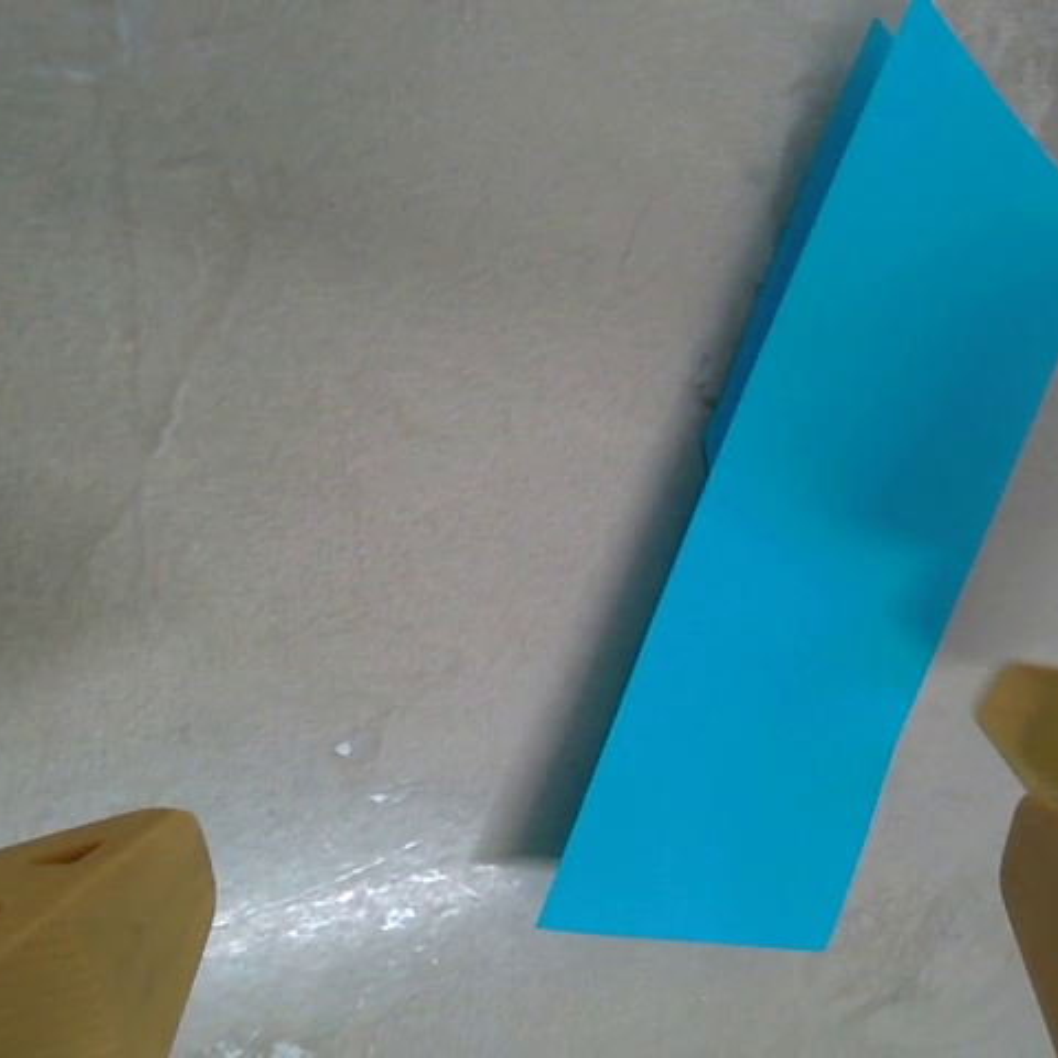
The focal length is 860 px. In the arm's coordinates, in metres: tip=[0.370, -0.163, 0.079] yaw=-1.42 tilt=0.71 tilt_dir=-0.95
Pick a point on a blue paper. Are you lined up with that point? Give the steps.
Blue paper: at (924, 318)
Going straight down, the gripper lands at: (371, 685)
Offset right in the picture ≈ 0.130 m
Offset up in the picture ≈ 0.065 m
Picture right, in the arm's axes = (cos(yaw), sin(yaw)) = (cos(-1.42), sin(-1.42)) = (0.150, -0.989)
Picture up, in the arm's axes = (-sin(yaw), cos(yaw)) = (0.989, 0.150)
Move = offset right × picture right + offset up × picture up = 0.130 × (0.150, -0.989) + 0.065 × (0.989, 0.150) = (0.084, -0.119) m
Goal = tip + move = (0.370, -0.163) + (0.084, -0.119) = (0.454, -0.282) m
Distance to move = √(0.084² + (-0.119)²) = 0.146 m
Lined up (within 0.02 m)? 0.146 ≥ 0.02, so no
